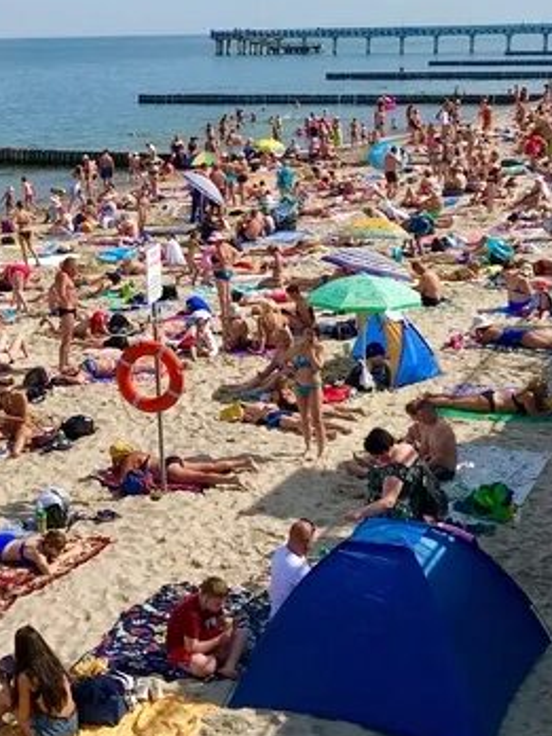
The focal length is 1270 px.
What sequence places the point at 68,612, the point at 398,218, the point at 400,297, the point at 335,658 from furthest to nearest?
the point at 398,218, the point at 400,297, the point at 68,612, the point at 335,658

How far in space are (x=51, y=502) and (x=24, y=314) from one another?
9.24m

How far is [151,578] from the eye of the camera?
354 inches

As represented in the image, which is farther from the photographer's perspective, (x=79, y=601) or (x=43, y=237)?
(x=43, y=237)

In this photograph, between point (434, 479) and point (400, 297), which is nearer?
point (434, 479)

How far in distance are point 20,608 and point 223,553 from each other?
1.55 m

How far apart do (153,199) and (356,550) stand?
24.6m

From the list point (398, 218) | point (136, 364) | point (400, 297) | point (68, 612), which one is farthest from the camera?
point (398, 218)

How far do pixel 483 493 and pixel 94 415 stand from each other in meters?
4.78

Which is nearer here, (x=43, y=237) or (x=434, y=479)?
(x=434, y=479)

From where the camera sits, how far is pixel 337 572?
23.7 feet

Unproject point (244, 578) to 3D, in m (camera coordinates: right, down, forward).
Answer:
(-0.23, 1.43, 8.96)

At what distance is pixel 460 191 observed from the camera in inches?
1125

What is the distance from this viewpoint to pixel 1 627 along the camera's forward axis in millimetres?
8399

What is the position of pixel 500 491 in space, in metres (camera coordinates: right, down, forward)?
(1.64, 0.89, 9.82)

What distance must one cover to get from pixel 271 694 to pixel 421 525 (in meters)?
1.25

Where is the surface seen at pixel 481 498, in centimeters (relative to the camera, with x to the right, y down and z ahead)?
(150, 94, 979)

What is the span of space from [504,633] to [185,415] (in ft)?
19.8

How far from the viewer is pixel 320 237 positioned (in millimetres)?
24037

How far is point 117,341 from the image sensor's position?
16183 mm

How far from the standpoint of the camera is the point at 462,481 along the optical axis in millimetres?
10584

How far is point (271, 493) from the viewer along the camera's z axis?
1063 cm

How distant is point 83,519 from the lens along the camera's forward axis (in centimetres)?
1020
